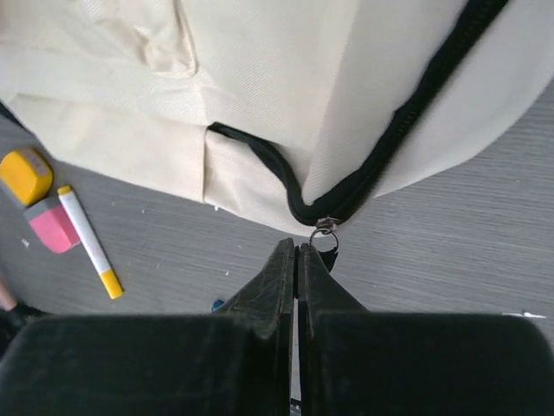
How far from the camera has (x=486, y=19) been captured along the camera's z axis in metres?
0.165

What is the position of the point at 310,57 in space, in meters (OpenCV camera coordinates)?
(0.019, -0.083, 0.206)

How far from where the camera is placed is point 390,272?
26.6 centimetres

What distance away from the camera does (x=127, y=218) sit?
0.359 metres

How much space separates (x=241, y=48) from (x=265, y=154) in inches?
2.48

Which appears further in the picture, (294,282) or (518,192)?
(518,192)

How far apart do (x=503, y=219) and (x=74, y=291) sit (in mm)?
442

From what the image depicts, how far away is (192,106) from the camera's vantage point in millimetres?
246

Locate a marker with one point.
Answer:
(89, 241)

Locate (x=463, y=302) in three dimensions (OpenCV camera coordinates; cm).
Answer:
(13.0, 6.6, 25.0)

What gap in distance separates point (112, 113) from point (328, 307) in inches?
9.88

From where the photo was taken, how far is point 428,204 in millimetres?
236

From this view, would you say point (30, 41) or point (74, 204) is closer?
point (30, 41)

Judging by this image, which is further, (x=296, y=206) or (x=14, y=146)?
(x=14, y=146)

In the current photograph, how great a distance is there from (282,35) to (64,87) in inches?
6.83

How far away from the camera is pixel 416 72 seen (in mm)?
187

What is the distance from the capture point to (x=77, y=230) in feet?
1.241

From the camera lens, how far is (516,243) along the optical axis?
22.2 centimetres
